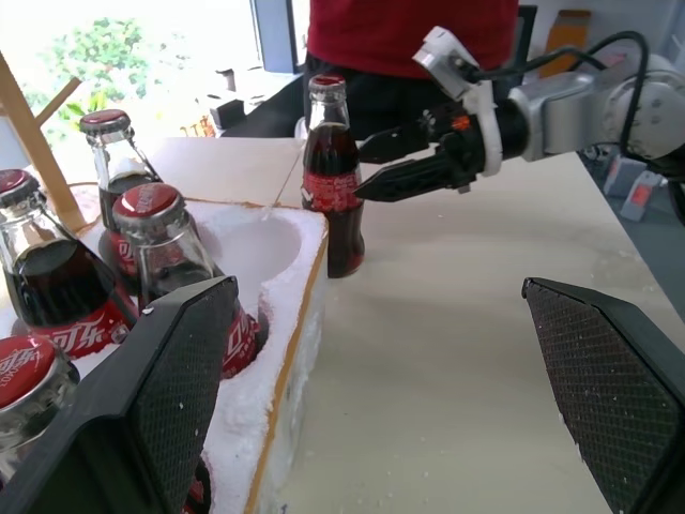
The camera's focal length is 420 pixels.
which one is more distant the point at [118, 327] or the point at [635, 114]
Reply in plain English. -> I think the point at [635, 114].
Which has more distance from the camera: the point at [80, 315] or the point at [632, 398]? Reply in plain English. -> That's the point at [80, 315].
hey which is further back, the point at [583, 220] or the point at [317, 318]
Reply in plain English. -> The point at [583, 220] sits farther back.
